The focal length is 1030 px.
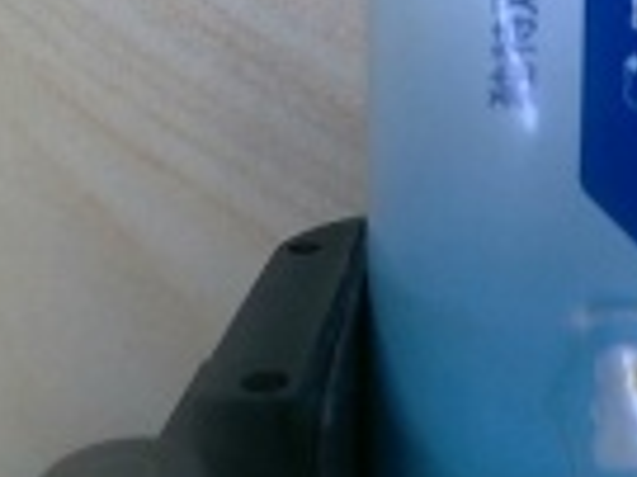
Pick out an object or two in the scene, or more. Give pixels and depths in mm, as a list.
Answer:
- tube [592, 139]: 66 mm

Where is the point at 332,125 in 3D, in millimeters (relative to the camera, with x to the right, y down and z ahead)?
(2, -12, 109)

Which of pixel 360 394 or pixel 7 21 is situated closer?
pixel 360 394

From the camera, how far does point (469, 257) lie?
0.228 ft

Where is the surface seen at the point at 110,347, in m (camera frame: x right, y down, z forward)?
(-0.022, 0.012, 0.116)

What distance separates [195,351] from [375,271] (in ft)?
0.13

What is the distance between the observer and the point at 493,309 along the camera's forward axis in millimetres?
69

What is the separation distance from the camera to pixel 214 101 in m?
0.11

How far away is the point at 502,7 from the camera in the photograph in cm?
6.8

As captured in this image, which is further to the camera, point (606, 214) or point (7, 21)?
point (7, 21)

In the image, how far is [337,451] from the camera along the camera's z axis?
0.07 m

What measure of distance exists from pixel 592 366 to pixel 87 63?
0.229ft

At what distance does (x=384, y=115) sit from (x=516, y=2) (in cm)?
1.4

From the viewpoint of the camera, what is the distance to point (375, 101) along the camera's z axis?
77 mm

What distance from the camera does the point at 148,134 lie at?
0.11 meters

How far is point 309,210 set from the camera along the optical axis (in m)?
0.11

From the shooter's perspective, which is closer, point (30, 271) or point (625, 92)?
point (625, 92)
